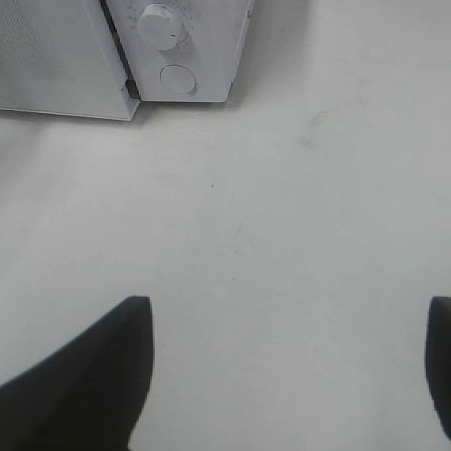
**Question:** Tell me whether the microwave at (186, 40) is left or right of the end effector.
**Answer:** Left

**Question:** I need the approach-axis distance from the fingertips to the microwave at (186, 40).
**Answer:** Roughly 15.3 in

